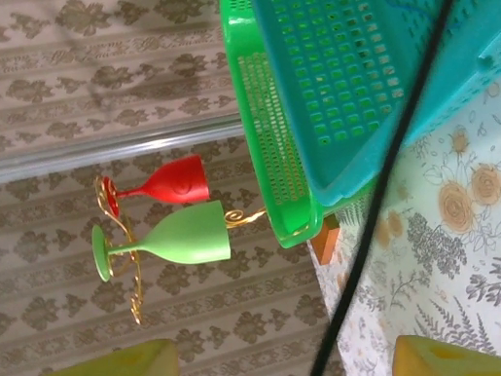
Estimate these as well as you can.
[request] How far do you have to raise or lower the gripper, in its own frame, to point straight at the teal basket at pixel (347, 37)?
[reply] Up by 69 mm
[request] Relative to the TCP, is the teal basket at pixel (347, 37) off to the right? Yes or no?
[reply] Yes
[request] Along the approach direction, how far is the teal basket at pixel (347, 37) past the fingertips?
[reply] Roughly 279 mm
